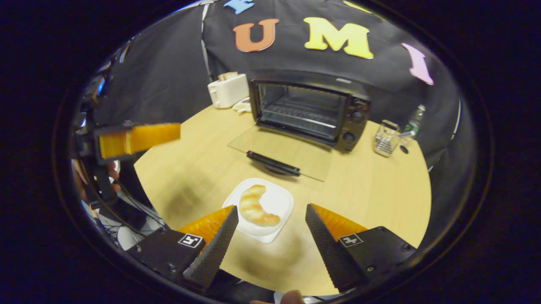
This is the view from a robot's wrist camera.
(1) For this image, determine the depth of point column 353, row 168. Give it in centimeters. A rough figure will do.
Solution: 35 cm
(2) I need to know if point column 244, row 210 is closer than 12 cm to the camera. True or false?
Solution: false
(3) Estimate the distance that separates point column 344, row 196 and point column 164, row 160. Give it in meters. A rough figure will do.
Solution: 0.62 m
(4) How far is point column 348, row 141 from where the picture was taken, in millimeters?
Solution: 353 mm
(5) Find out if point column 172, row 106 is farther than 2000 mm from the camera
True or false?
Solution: false
